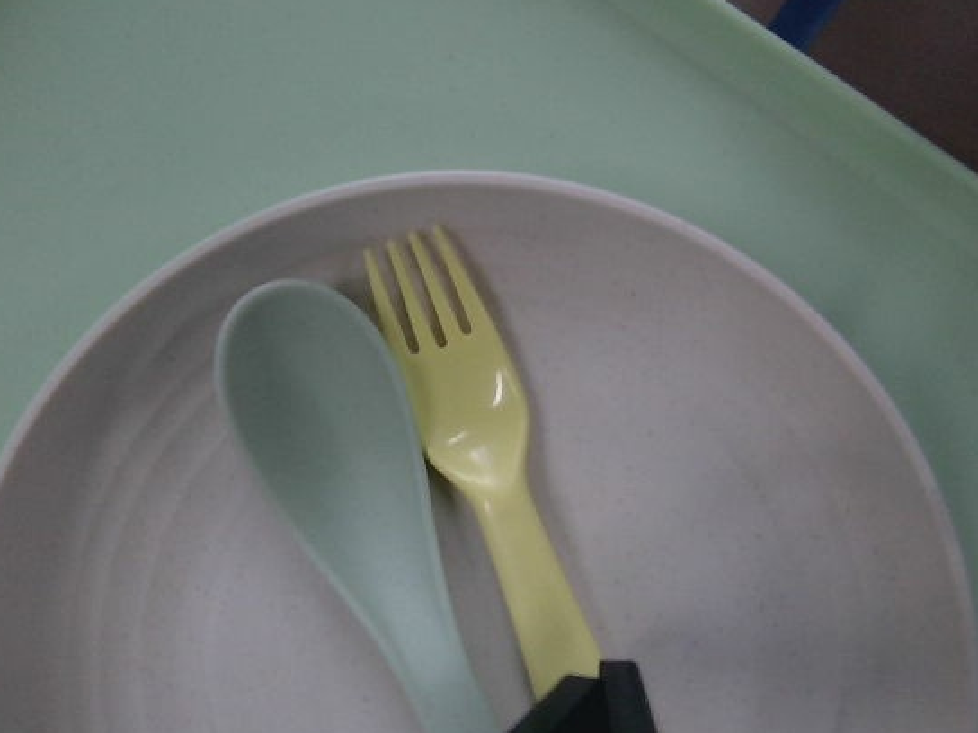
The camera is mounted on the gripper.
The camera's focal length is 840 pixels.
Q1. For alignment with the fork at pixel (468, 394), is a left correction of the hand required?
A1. yes

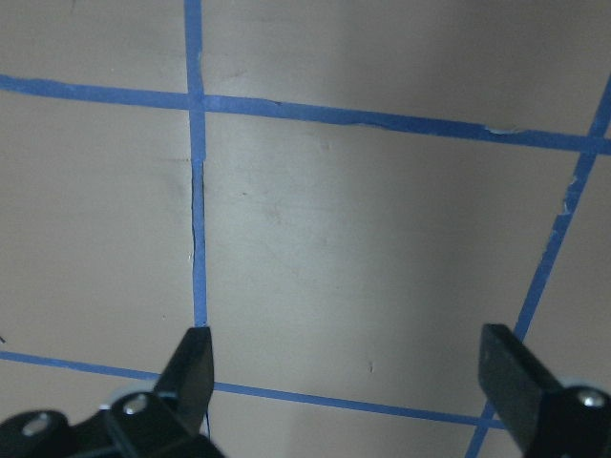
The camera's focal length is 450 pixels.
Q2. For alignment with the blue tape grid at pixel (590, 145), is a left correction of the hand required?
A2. no

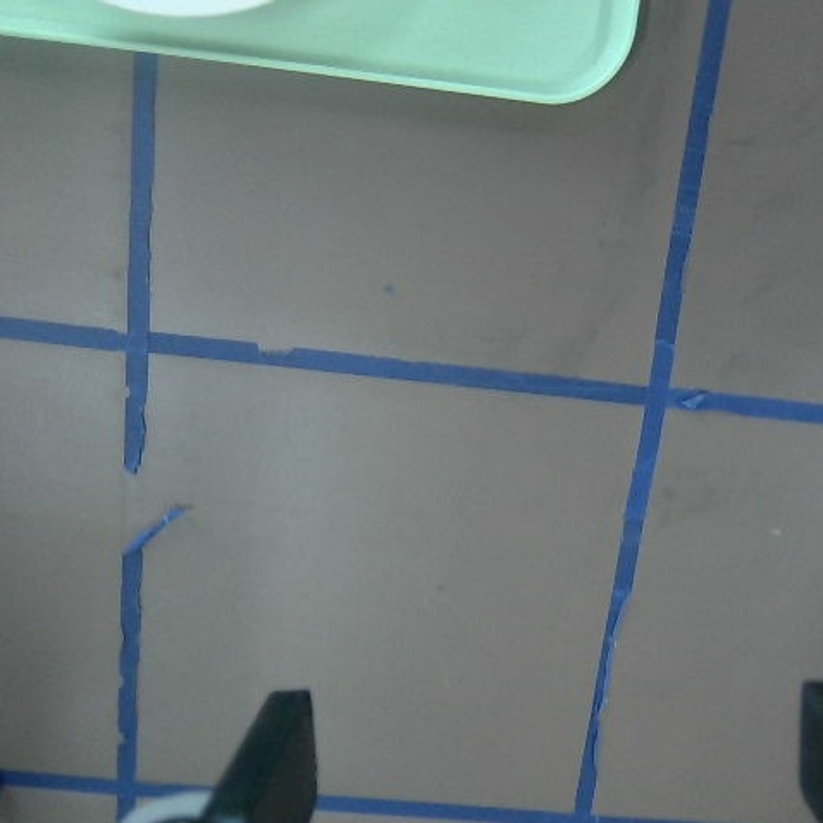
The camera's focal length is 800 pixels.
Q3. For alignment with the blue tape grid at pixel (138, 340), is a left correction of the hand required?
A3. yes

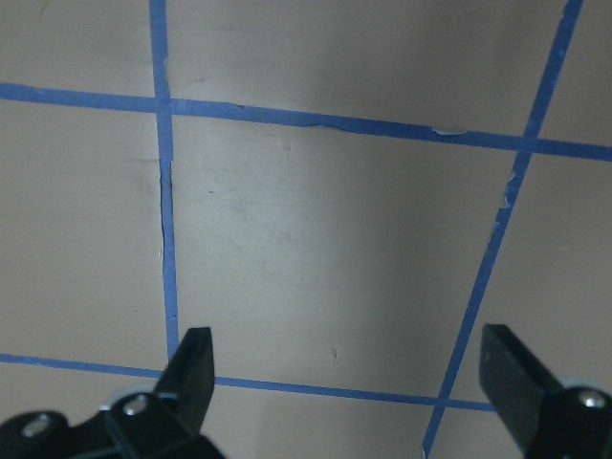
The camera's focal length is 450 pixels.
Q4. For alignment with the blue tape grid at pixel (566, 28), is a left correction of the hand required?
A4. no

